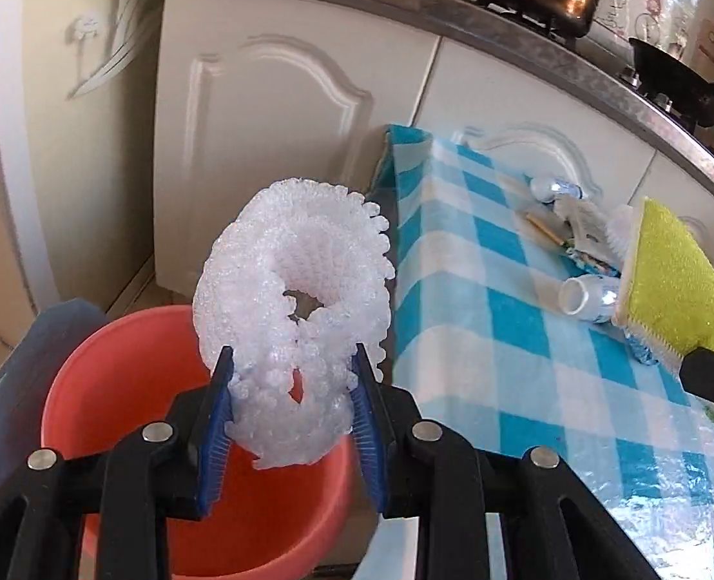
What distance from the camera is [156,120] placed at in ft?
1.780

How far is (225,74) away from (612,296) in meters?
0.559

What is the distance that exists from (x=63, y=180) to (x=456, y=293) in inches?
22.91

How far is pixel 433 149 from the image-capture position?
18.68 inches

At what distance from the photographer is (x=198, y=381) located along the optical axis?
33.5cm

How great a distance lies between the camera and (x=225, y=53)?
470mm

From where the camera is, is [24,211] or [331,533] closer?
[331,533]

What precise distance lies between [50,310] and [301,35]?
457 millimetres

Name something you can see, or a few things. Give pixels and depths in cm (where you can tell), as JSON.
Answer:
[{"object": "table", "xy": [525, 352], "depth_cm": 25.9}, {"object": "sponge", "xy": [673, 288]}, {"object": "open orange-red bucket", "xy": [93, 372], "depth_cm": 24.8}, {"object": "white foam net sleeve", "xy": [299, 281]}]

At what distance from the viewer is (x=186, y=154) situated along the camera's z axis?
0.582m

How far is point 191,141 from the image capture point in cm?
56.7

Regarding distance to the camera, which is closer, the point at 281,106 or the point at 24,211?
the point at 24,211

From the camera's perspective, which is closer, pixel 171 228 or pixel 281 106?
pixel 281 106

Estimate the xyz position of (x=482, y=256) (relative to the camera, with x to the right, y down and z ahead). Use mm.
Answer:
(110, -27, 330)

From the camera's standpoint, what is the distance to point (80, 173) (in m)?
0.508

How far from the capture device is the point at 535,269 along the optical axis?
348mm

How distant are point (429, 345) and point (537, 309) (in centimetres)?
11.8

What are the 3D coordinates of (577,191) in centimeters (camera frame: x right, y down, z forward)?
(32.4, -13.1, 49.4)
